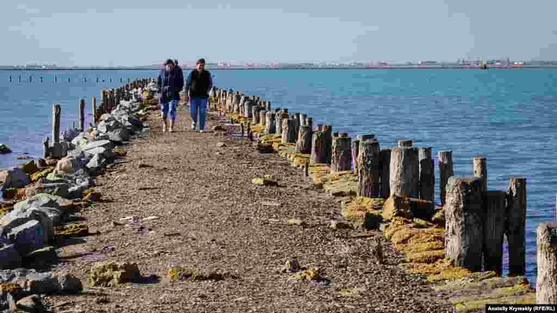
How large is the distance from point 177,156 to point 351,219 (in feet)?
23.2

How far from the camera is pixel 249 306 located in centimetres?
768

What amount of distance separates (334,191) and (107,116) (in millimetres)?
20818

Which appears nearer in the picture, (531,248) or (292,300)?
(292,300)

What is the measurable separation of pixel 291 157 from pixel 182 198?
5.58 m

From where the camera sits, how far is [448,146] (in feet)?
107

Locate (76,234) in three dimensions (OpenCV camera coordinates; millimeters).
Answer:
(-2651, 1027, 10688)

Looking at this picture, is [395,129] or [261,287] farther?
[395,129]

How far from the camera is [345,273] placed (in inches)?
348

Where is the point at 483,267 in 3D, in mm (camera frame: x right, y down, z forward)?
(2349, 1273, 9297)

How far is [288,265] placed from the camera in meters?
8.86

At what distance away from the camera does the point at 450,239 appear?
9.20 metres

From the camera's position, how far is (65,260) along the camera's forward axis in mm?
9531

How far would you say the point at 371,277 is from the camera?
28.5 ft

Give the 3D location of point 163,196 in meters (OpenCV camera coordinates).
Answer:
(-1.84, 0.64, 13.05)

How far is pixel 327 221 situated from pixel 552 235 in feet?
15.1

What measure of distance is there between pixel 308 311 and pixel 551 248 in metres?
2.26

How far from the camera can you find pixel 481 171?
11914mm

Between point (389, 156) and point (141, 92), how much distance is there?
4769 cm

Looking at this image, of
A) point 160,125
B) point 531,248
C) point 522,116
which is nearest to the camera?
point 531,248

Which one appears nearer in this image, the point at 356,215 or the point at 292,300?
the point at 292,300

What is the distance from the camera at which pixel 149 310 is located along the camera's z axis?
24.8 ft

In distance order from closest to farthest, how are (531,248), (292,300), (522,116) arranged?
1. (292,300)
2. (531,248)
3. (522,116)
